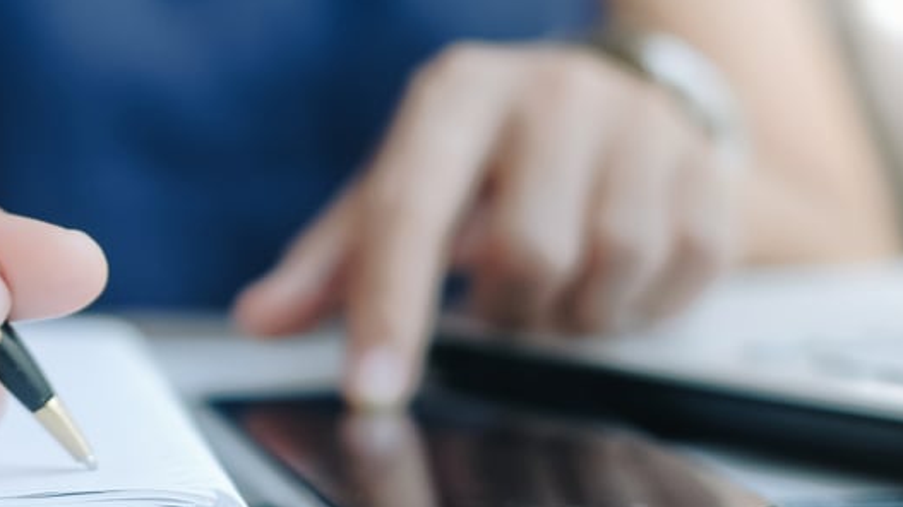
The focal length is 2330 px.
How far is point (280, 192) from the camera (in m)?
0.673
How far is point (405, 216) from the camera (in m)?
0.455
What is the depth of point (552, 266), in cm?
47.3
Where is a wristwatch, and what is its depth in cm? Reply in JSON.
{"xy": [679, 77], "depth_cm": 55.5}
